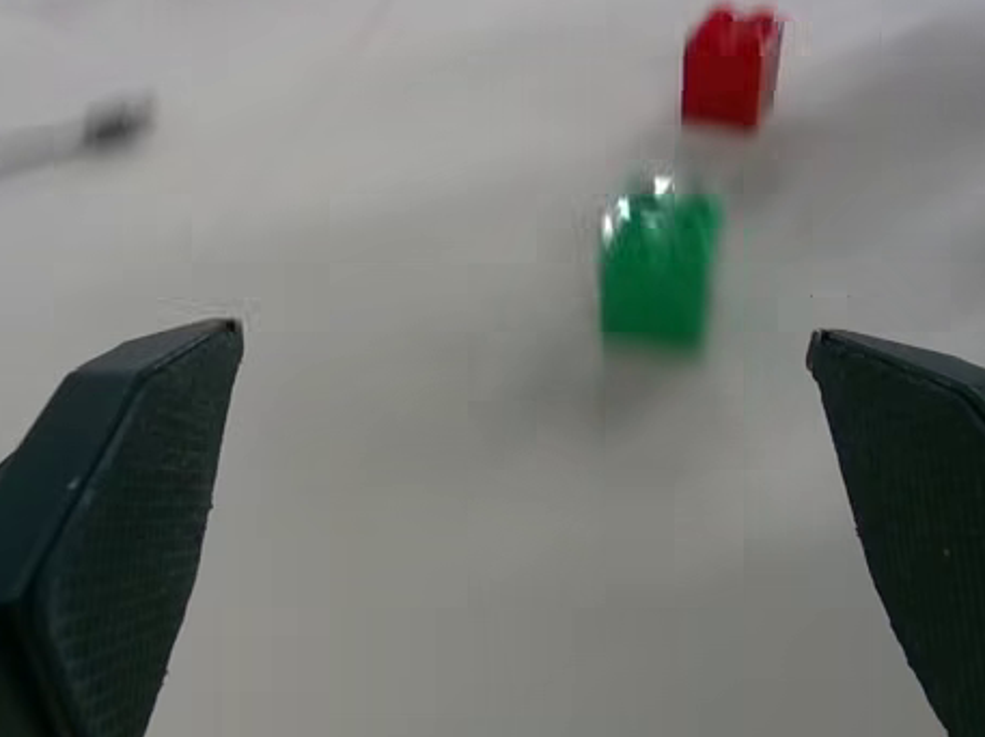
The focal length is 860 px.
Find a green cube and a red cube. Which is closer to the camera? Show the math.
Green cube: pixel (662, 231), depth ≈ 25.8 cm
Red cube: pixel (733, 48), depth ≈ 34.1 cm
Comparison: 25.8 < 34.1
Closer to the camera: green cube
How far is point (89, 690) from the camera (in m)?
0.063
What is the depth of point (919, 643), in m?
0.078
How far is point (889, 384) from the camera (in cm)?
8.6
